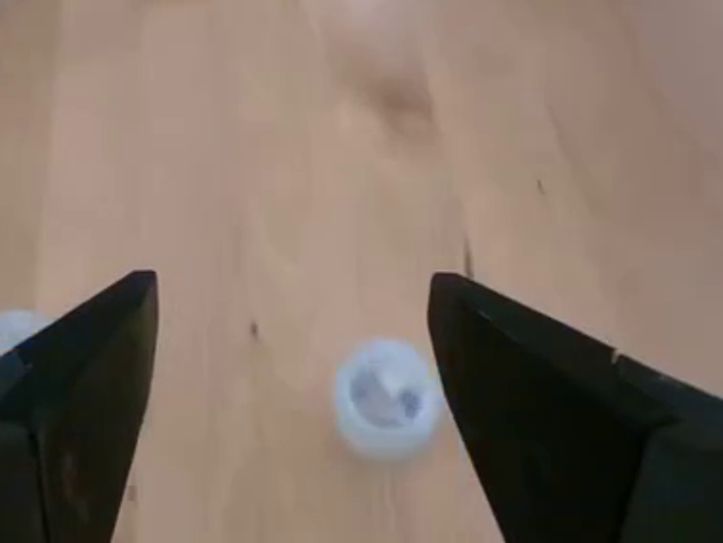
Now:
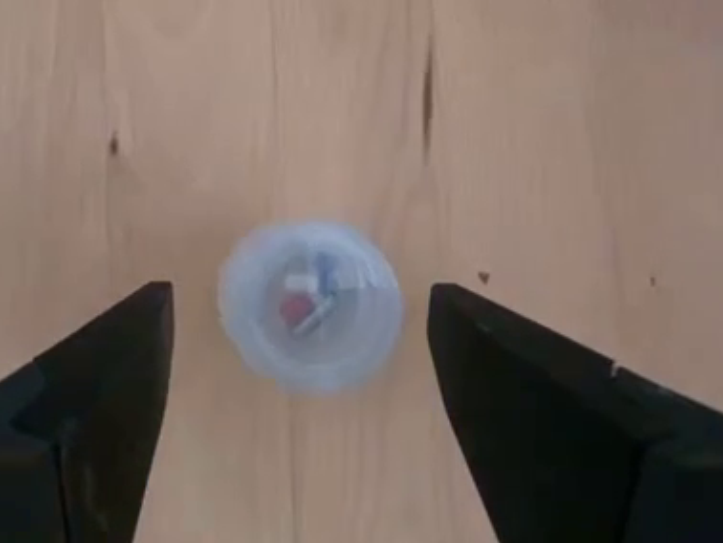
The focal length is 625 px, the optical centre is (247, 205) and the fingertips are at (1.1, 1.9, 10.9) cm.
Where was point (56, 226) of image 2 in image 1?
[218, 388]
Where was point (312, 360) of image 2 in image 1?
[389, 425]
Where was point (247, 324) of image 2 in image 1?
[346, 412]
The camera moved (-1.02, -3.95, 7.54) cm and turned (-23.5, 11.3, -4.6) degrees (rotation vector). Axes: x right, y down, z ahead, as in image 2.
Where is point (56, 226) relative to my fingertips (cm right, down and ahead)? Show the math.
Match in image 1: (218, 388)
Lens distortion: small
Corrected for the turn = (218, 388) rotated by (23.5, -11.3, 4.6) degrees = (89, 119)
Disparity in y = 119 − 226 = -107 px
Pixels from centre = 119 − 205 = -86 px
Depth = (focal length × move down − pixels from centre × move ahead) ÷ disparity = (625 × (-3.95) − (-86) × 7.54) ÷ (-107) = (-2468.75 − (-648.44)) ÷ (-107) = -1820.31 ÷ (-107) = 17.0 cm
Right of the camera = (x − centre x) × depth ÷ focal length = (56 − 247) × 17.0 ÷ 625 = -5.2 cm
Down from the camera = (y − centre y) × depth ÷ focal length = (226 − 205) × 17.0 ÷ 625 = 0.6 cm
From the fingertips = (right, down, depth) − fingertips = (-5.2, 0.6, 17.0) − (1.1, 1.9, 10.9) = (-6.3, -1.3, 6.1) cm
Would the fingertips close on that exact spot? no
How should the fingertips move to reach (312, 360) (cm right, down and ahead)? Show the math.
Match in image 1: (389, 425)
Lens distortion: small
Corrected for the turn = (389, 425) rotated by (23.5, -11.3, 4.6) degrees = (251, 163)
Disparity in y = 163 − 360 = -197 px
Pixels from centre = 163 − 205 = -42 px
Depth = (focal length × move down − pixels from centre × move ahead) ÷ disparity = (625 × (-3.95) − (-42) × 7.54) ÷ (-197) = (-2468.75 − (-316.68)) ÷ (-197) = -2152.07 ÷ (-197) = 10.9 cm
Right of the camera = (x − centre x) × depth ÷ focal length = (312 − 247) × 10.9 ÷ 625 = 1.1 cm
Down from the camera = (y − centre y) × depth ÷ focal length = (360 − 205) × 10.9 ÷ 625 = 2.7 cm
From the fingertips = (right, down, depth) − fingertips = (1.1, 2.7, 10.9) − (1.1, 1.9, 10.9) = (0.0, 0.8, 0.0) cm
Would the fingertips close on that exact spot? yes
